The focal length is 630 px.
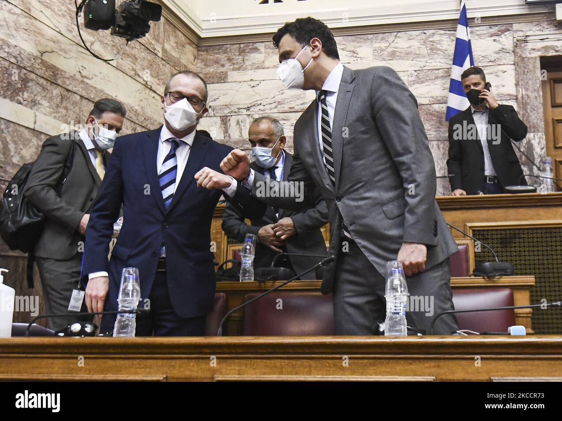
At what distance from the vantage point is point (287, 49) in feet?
7.66

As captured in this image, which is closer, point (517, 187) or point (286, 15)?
point (517, 187)

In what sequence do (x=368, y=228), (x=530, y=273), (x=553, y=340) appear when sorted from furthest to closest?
1. (x=530, y=273)
2. (x=368, y=228)
3. (x=553, y=340)

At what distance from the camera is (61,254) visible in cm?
318

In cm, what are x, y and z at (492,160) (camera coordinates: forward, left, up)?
(482, -161, 38)

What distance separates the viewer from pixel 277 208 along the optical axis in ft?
11.0

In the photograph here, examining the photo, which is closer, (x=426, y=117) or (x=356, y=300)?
(x=356, y=300)

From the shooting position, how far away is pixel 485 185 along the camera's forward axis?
4737 mm

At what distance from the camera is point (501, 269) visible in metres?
2.47

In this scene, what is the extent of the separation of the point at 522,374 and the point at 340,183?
1029 millimetres

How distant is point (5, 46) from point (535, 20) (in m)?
4.70

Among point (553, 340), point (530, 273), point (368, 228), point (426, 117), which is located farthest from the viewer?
point (426, 117)

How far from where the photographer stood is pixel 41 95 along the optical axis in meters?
4.27

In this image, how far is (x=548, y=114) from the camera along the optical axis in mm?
6106

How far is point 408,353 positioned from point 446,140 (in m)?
5.02

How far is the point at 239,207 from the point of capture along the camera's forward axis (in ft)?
7.75

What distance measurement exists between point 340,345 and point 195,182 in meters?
1.15

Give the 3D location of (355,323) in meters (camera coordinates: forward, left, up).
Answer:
(2.02, -0.24, -0.36)

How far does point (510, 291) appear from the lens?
7.24 feet

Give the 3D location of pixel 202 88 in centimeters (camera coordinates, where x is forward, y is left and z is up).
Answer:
(240, 30, 46)

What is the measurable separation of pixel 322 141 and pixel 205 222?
52 centimetres

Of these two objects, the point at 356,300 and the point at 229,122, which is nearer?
the point at 356,300
